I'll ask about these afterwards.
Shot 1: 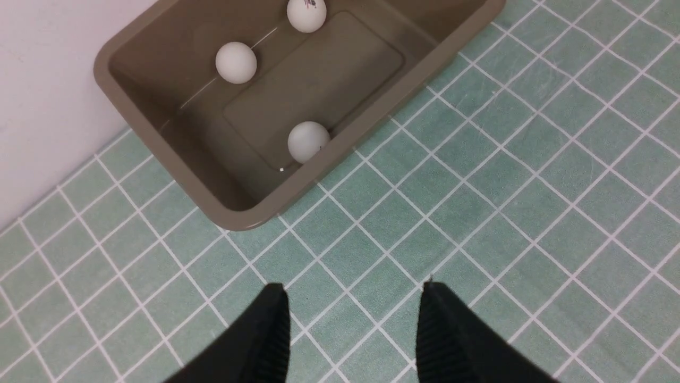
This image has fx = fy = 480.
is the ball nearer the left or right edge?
left
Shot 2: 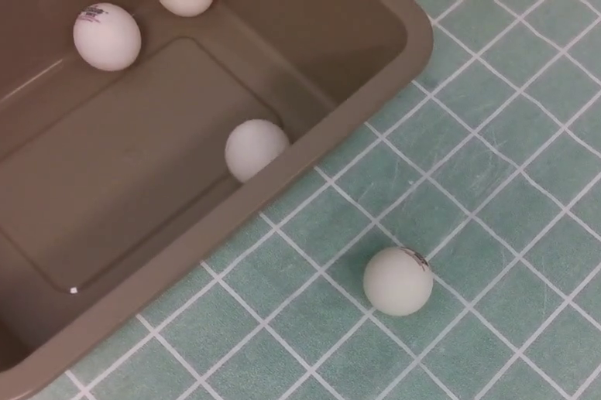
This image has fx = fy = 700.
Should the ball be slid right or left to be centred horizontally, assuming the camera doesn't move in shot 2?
left
